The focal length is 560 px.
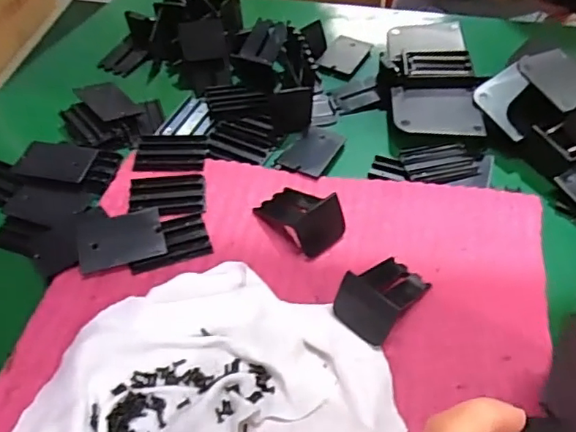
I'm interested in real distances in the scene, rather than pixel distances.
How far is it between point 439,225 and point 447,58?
0.577 feet

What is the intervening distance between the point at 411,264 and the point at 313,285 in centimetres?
6.7

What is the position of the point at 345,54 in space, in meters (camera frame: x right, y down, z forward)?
(0.055, -0.152, 0.527)

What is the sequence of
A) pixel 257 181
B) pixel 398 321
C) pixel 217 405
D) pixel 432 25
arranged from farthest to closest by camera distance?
pixel 432 25, pixel 257 181, pixel 398 321, pixel 217 405

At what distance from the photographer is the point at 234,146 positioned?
0.45m

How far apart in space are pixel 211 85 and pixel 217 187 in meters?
0.13

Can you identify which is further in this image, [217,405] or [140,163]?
[140,163]

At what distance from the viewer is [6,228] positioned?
39.5 cm

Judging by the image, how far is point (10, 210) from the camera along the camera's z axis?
405 millimetres

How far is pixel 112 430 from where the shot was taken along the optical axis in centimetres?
29.7

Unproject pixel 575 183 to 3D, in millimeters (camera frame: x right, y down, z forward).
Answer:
(212, -24, 407)

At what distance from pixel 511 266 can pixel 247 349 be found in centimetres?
18.0

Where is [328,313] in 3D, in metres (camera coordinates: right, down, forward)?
(0.025, 0.060, 0.346)

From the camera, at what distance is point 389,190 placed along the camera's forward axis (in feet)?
1.35

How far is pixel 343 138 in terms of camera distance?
455 millimetres

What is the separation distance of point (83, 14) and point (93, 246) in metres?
0.31

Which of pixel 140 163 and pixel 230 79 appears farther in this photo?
pixel 230 79

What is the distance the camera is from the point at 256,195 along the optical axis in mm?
408

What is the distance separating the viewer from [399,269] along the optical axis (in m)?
0.36

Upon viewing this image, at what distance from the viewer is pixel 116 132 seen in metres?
0.45

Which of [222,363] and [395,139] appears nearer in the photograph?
[222,363]

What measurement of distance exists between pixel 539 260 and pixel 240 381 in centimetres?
20.9

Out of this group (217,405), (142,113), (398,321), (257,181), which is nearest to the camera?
(217,405)
